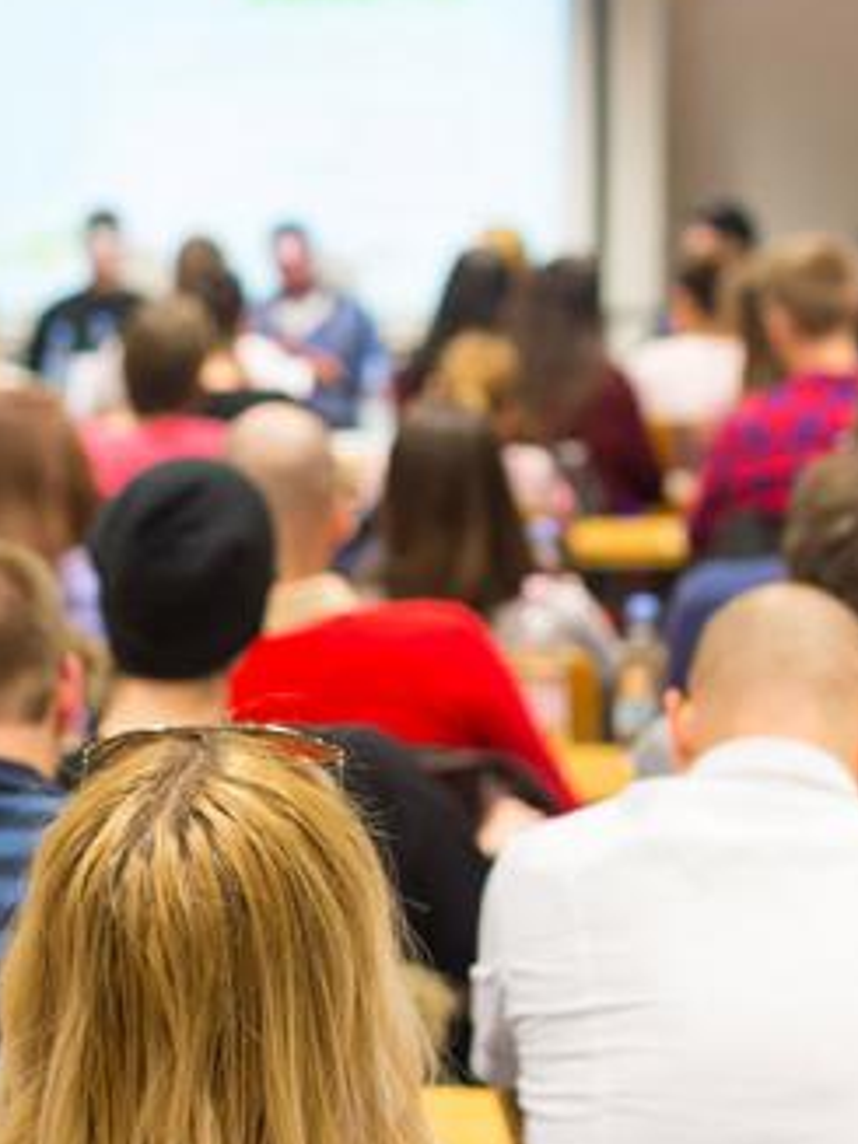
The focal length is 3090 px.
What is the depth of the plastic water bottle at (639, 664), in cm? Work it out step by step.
Opposite edges: (653, 592), (633, 755)
Physical size ≈ 32.2 cm
Size in the image = √((653 - 633)² + (755 - 592)²) = 164 px
Depth = focal length × physical size / size in the image = 3090 × 32.2 / 164 = 606.7 cm
